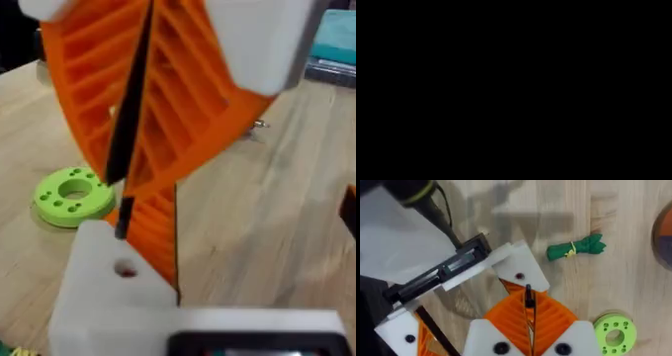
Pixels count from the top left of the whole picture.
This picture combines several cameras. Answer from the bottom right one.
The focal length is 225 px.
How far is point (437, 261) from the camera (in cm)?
18.8
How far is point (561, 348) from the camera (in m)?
0.132
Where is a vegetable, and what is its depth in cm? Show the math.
Position in the image: (576, 248)
Edge pixels: (546, 252), (603, 242)
Apparent size = sqrt((603 - 546)**2 + (252 - 242)**2) = 58 px
Real size ~ 9.6 cm
Distance from the camera = focal length * real size / apparent size = 225 * 9.6 / 58 = 37.2 cm
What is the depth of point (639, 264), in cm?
41.6
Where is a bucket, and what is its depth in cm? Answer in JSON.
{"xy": [671, 230], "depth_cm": 34.2}
